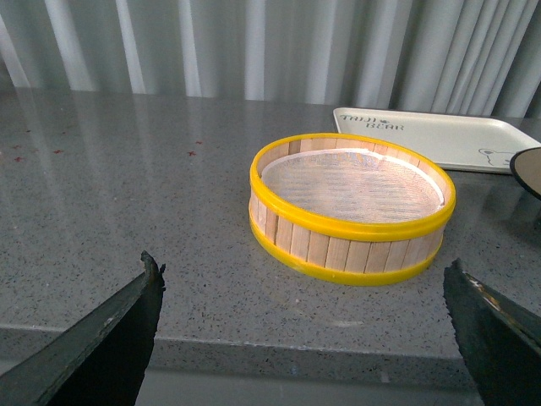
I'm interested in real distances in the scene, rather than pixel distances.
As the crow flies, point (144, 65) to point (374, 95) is 55.2 cm.
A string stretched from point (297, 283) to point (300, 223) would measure 5.9 cm.
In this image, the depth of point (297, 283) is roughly 31.5 cm.
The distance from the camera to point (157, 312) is 9.5 cm.
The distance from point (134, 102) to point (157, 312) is 79.0 cm.
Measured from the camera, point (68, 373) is 6.0 cm away.
